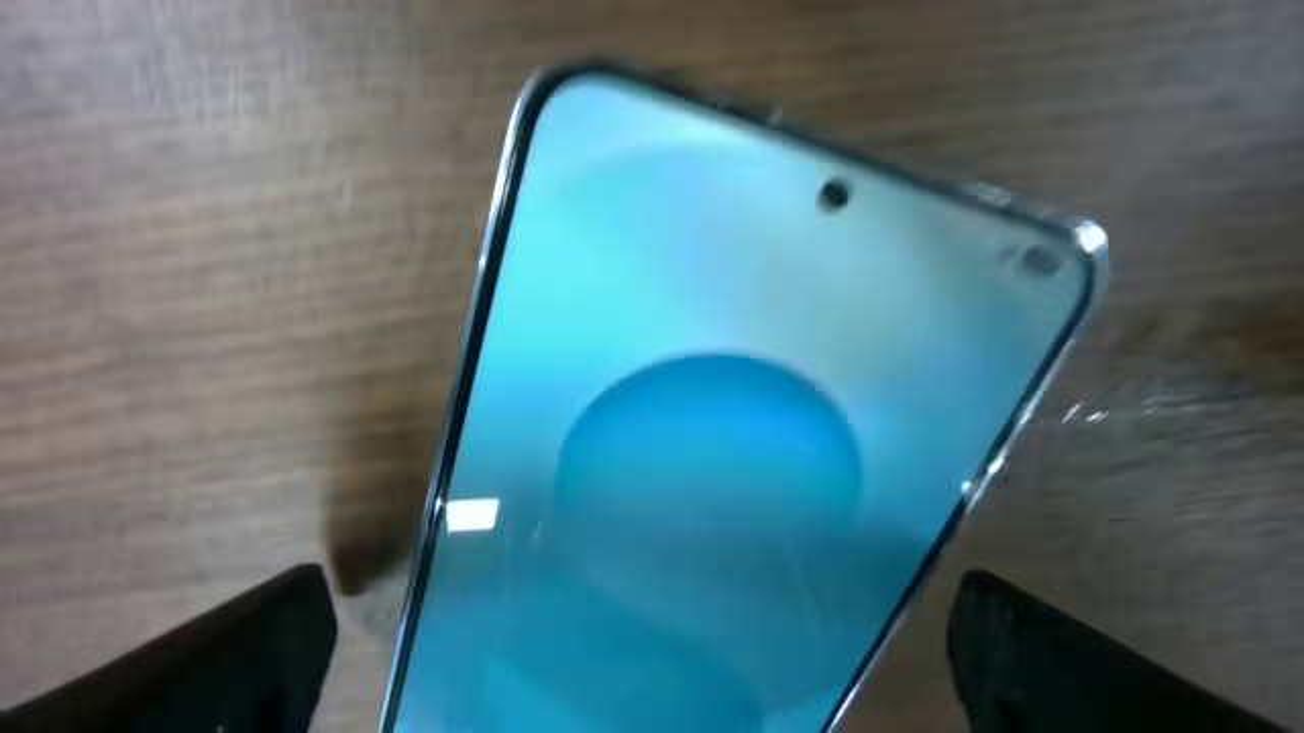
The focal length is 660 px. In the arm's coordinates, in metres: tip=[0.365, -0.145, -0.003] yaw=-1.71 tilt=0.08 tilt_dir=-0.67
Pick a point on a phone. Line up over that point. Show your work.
Phone: pixel (714, 469)
Going straight down, the gripper lands at: (646, 594)
Error right in the image: about 0.008 m
Error up in the image: about 0.021 m
Image right, in the arm's axes = (cos(yaw), sin(yaw)) = (cos(-1.71), sin(-1.71)) = (-0.139, -0.990)
Image up, in the arm's axes = (-sin(yaw), cos(yaw)) = (0.990, -0.139)
Move = error right * image right + error up * image up = 0.008 * (-0.139, -0.990) + 0.021 * (0.990, -0.139) = (0.020, -0.011) m
New position = tip + move = (0.365, -0.145) + (0.020, -0.011) = (0.385, -0.156) m
Distance to move = sqrt(0.020^2 + (-0.011)^2) = 0.023 m
Lined up before moving (within 0.02 m)? 0.023 >= 0.02, so no
